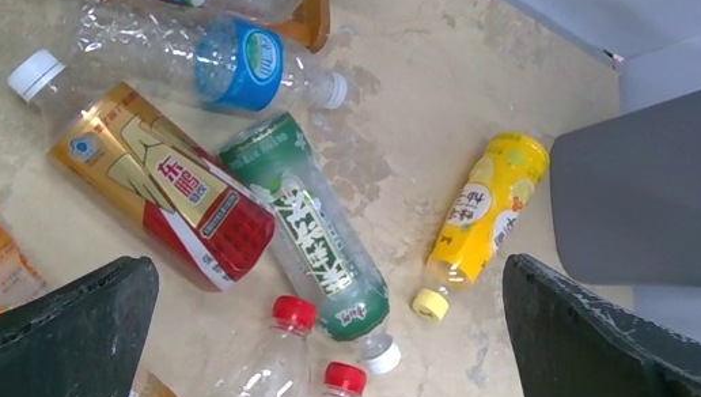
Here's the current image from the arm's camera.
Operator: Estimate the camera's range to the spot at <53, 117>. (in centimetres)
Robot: 34.5 centimeters
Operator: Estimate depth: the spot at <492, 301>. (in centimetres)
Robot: 63.7 centimeters
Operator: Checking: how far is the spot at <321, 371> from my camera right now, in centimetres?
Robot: 48.4 centimeters
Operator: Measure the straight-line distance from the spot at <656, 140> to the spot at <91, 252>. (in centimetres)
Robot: 57.2 centimeters
